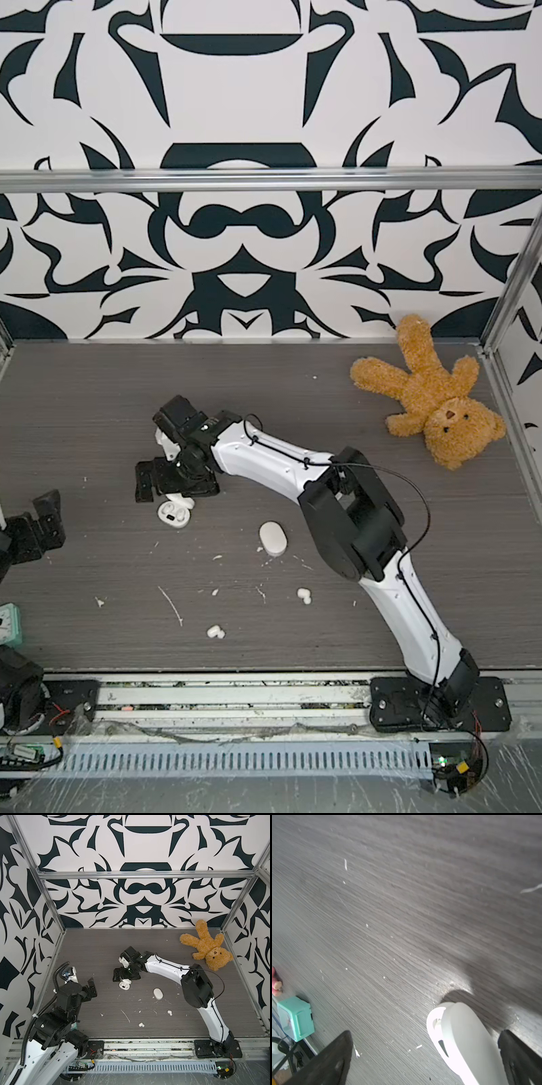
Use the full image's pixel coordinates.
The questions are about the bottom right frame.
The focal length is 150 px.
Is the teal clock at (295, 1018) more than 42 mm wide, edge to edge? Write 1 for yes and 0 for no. 1
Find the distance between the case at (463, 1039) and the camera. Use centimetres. 8.7 cm.
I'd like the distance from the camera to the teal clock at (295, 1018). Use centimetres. 26.4 cm.
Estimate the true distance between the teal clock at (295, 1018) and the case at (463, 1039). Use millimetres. 312 mm.
